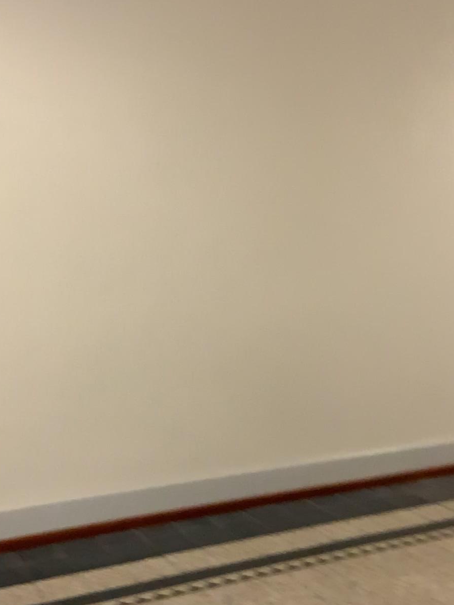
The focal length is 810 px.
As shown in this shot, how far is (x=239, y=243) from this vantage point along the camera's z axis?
425cm

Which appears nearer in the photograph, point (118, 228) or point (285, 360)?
point (118, 228)

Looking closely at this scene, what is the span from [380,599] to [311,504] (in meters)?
1.09

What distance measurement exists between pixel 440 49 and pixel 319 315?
1.72 metres

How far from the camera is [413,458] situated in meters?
4.90

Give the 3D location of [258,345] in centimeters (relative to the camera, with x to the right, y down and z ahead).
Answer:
(17, 23, 436)

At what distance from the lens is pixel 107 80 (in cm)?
384

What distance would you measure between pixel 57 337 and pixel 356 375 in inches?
70.8

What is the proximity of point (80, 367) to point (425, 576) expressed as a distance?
1.81 metres

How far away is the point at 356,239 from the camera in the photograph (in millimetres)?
4622

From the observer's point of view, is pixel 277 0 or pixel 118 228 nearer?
pixel 118 228

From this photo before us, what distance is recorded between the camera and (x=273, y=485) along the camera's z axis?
4.42m

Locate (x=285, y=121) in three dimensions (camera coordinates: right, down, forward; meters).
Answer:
(0.31, -0.96, 4.33)

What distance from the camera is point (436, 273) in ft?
16.2

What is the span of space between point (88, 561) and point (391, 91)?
3009mm

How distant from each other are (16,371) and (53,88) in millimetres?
1327

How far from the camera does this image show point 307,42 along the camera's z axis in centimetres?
436

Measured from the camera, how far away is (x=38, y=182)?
12.2ft

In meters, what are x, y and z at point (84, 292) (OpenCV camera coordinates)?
(-0.68, -0.05, 3.86)

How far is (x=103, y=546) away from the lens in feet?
12.3
